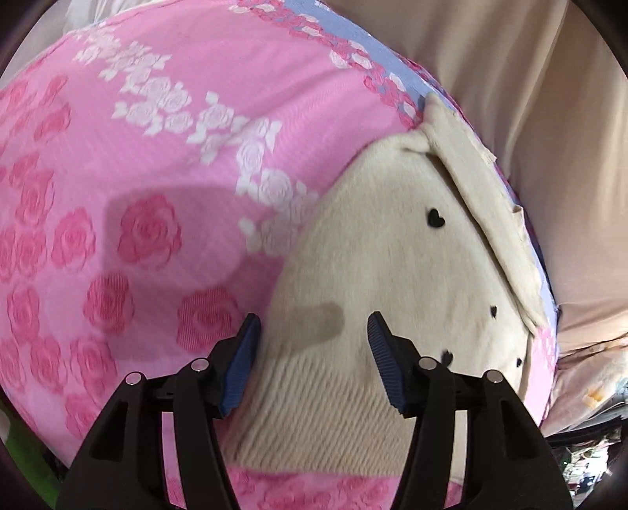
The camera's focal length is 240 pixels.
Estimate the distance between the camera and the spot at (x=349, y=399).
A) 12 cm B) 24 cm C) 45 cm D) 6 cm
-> A
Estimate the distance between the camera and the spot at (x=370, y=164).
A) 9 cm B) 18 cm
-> B
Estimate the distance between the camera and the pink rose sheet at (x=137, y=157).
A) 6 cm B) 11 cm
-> B
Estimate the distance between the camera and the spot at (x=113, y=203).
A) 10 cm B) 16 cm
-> A
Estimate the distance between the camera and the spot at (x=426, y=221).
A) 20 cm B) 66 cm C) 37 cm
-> A
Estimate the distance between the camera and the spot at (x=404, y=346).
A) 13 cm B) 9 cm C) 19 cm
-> B
